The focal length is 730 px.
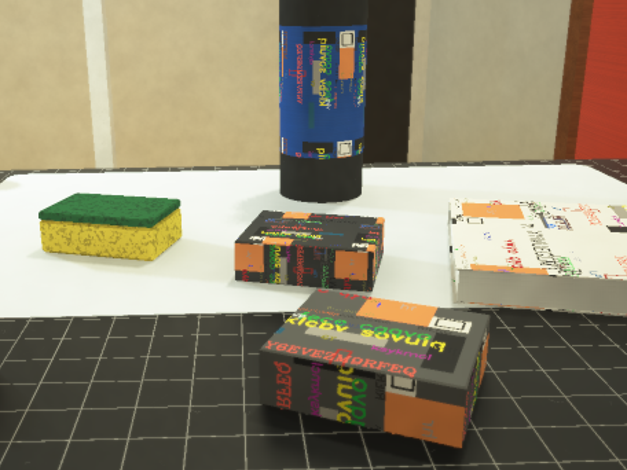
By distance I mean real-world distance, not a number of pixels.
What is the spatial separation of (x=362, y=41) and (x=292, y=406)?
0.388 metres

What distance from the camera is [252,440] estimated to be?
298 mm

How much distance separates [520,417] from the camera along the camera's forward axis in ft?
1.055

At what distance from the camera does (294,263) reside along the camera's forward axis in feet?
1.488

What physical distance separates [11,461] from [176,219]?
0.893 ft

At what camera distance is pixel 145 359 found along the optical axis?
14.27 inches

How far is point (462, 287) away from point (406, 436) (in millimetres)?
148

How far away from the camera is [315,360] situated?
30.8 centimetres

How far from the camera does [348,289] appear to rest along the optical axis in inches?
17.81

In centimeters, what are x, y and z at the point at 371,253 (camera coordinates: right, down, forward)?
(3.5, 1.1, 44.2)

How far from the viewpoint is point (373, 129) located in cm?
288.8

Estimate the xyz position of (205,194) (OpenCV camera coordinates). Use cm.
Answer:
(-10.0, -3.8, 67.0)

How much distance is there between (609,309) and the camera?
42.5cm
